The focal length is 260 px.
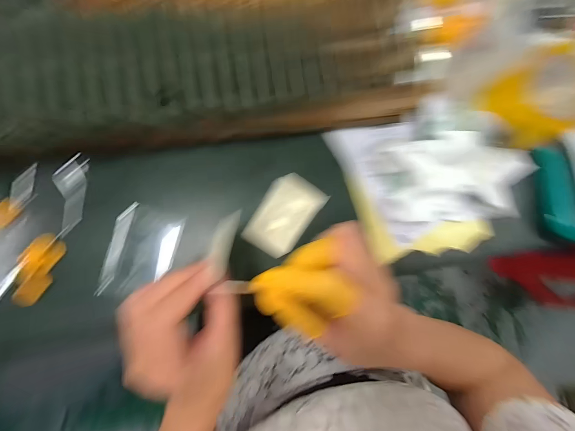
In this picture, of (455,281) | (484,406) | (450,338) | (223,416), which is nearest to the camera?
(484,406)

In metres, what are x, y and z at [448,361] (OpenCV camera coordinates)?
(0.154, 0.140, 0.247)

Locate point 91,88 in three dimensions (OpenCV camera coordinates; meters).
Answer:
(-0.146, -0.095, 0.193)

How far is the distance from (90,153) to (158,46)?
0.482ft

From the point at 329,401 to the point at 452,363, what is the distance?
0.125 metres

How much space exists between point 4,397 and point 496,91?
1.610 metres

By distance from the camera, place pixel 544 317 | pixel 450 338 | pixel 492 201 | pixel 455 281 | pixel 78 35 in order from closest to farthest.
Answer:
pixel 78 35 → pixel 450 338 → pixel 492 201 → pixel 455 281 → pixel 544 317

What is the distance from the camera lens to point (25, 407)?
3.048ft

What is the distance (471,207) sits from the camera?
326 millimetres

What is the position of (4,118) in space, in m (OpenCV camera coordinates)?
(-0.205, -0.070, 0.187)

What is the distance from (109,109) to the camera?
7.60 inches

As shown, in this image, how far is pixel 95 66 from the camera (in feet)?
0.632

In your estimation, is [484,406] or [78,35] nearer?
[78,35]

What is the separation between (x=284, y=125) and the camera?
0.335m

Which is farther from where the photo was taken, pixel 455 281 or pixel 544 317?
pixel 544 317

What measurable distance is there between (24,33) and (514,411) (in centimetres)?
49.1

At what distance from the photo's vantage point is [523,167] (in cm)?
33.7

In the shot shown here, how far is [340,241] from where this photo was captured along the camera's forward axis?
0.169 meters

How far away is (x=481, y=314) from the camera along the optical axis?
110.1 centimetres

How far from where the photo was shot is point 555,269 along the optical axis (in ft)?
3.603

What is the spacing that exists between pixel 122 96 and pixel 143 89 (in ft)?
0.055

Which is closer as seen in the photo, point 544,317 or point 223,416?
point 223,416
